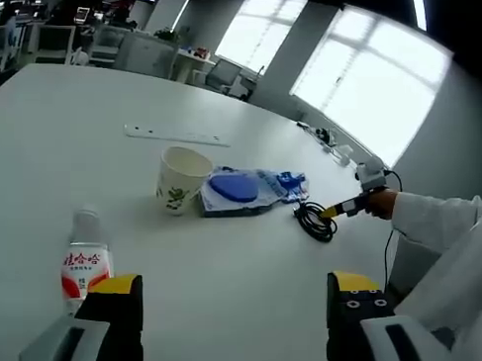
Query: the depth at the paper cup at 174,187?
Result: 0.259 m.
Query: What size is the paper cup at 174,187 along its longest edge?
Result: 0.089 m.
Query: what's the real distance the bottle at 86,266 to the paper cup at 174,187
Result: 0.152 m.
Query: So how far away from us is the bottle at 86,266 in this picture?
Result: 0.128 m.
